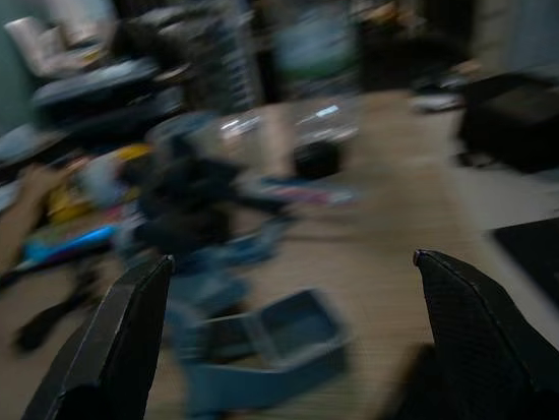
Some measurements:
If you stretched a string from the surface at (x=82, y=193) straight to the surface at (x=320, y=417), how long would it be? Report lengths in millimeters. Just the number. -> 348
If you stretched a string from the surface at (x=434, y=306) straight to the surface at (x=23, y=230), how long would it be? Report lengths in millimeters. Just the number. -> 428
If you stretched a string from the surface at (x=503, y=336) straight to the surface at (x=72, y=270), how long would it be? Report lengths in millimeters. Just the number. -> 385
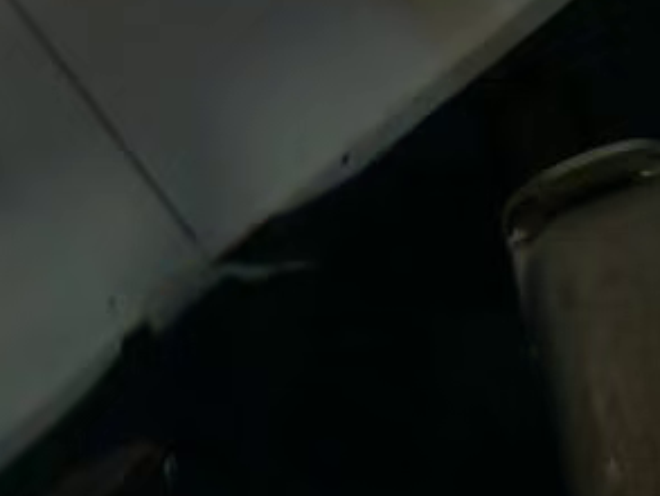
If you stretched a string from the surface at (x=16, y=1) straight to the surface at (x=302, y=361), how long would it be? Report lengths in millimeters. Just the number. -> 288
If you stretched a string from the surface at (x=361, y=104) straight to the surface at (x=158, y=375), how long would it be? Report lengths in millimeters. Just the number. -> 215
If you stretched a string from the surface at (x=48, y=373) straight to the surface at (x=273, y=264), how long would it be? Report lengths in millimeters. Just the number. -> 168
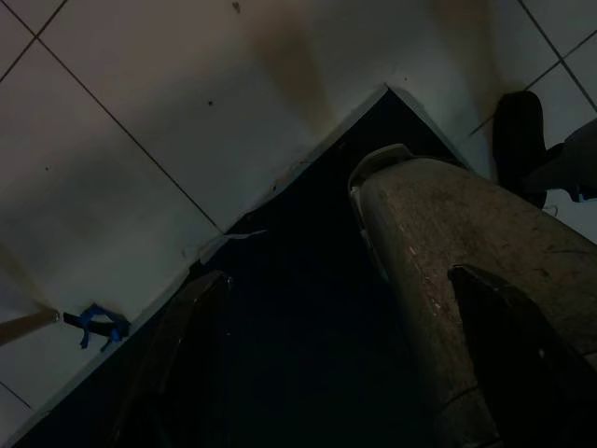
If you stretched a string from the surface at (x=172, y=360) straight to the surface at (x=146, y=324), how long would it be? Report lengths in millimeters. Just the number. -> 596
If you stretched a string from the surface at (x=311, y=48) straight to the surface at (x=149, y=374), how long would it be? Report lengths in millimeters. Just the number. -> 522
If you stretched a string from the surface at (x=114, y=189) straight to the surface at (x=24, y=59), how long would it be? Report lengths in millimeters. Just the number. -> 208
